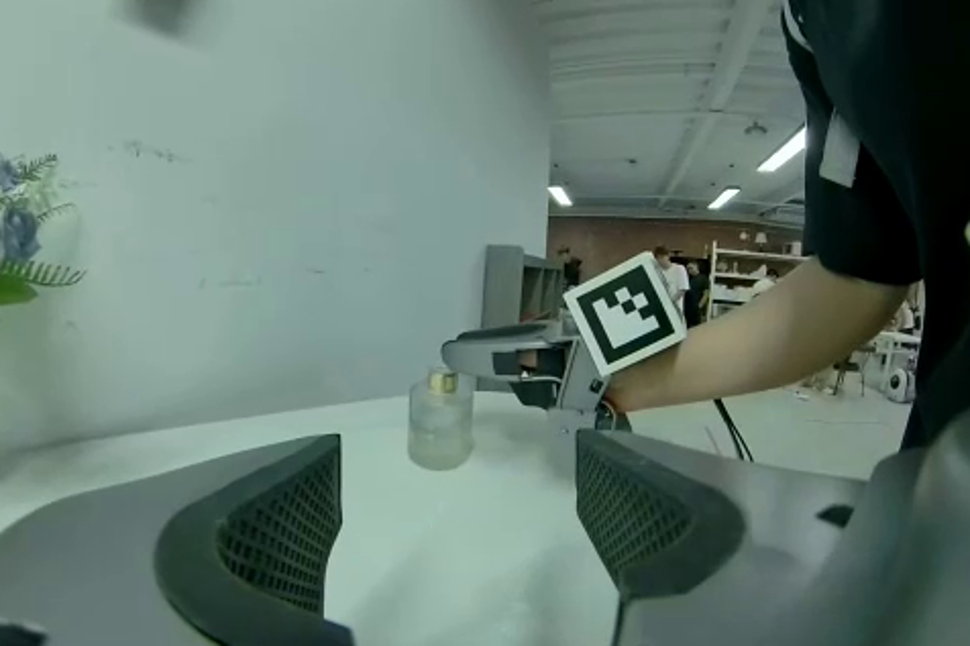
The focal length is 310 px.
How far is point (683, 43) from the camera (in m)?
1.727
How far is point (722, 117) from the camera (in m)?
2.351
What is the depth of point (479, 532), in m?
0.212
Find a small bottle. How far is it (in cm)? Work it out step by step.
Pixel: (439, 402)
Opposite edges: (410, 418), (471, 418)
Size in the image = 471 − 410 = 61 px
Physical size ≈ 6.3 cm
Distance = focal length × physical size ÷ size in the image = 310 × 6.3 ÷ 61 = 32.0 cm
